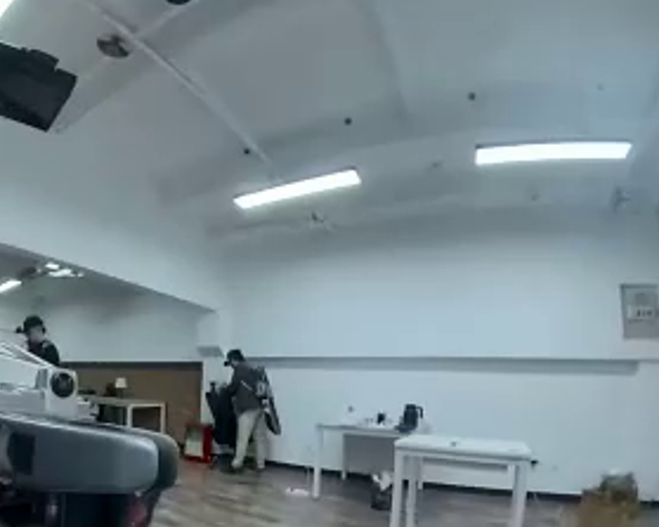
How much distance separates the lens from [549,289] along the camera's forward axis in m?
4.009

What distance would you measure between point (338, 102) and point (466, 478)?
13.841 feet

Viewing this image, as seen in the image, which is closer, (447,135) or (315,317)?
(447,135)

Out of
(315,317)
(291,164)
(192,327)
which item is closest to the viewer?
(291,164)

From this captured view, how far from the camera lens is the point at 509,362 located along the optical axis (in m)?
3.987

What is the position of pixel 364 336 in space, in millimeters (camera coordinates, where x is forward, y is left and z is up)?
(4604, -472, -919)

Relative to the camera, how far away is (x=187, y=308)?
18.748 ft

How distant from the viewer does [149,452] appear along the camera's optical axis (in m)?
0.131

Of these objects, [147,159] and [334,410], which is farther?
[334,410]

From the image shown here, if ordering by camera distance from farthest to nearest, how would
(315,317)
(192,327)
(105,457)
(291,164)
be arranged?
1. (192,327)
2. (315,317)
3. (291,164)
4. (105,457)

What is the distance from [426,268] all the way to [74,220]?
4.010 meters

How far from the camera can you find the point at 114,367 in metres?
6.040

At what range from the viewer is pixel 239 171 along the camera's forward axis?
4194mm

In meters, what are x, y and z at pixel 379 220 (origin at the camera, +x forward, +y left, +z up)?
(4.974, -0.656, 0.567)

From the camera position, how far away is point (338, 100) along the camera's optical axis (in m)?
3.412

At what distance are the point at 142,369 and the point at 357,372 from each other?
13.380 ft

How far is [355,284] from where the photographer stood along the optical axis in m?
4.837

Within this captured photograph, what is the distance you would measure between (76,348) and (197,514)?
215.08 inches

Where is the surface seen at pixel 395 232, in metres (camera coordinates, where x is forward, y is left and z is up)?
(4.830, -0.849, 0.404)

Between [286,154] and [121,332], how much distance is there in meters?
4.775

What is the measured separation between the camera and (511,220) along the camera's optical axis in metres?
4.376

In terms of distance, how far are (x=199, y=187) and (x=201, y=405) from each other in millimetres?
3362

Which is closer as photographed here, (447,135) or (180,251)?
(447,135)
